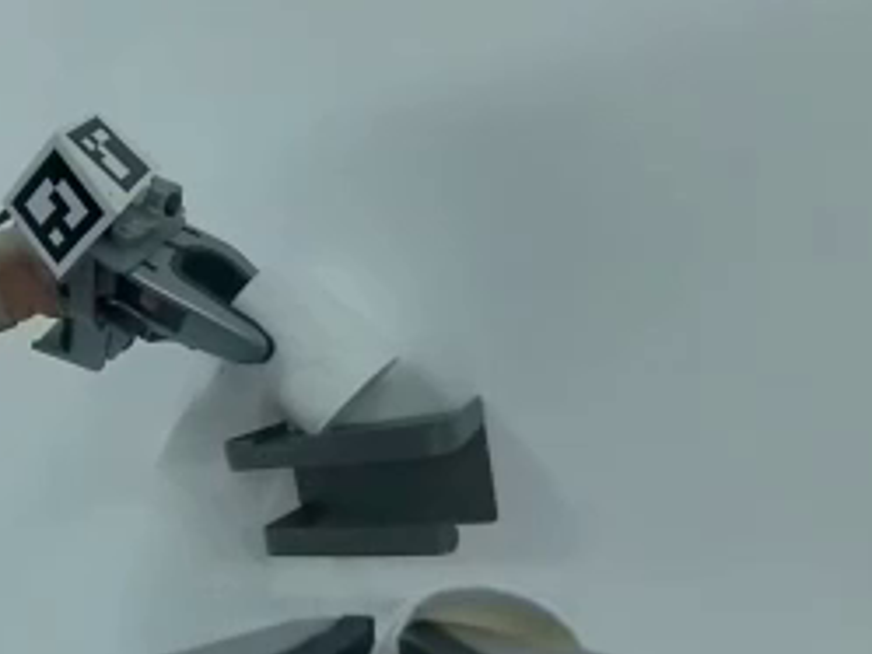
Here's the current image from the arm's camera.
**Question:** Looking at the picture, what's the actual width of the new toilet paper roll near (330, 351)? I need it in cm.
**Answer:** 6.9 centimeters or so.

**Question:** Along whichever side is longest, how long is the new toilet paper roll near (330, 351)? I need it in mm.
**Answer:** My estimate is 104 millimeters.

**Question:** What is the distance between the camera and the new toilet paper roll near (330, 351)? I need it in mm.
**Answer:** The depth is 338 millimeters.

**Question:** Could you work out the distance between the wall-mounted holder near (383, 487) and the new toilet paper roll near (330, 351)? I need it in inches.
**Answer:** Roughly 5.6 inches in a straight line.

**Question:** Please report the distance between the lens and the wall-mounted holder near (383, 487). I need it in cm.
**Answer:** The depth is 42.1 centimeters.

